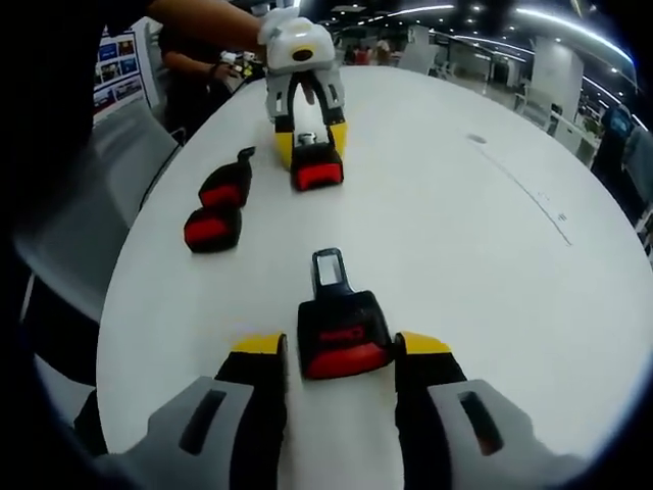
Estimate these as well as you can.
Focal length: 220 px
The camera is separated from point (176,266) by 7 inches.
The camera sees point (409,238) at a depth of 7 inches.
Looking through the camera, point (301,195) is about 9 inches away.
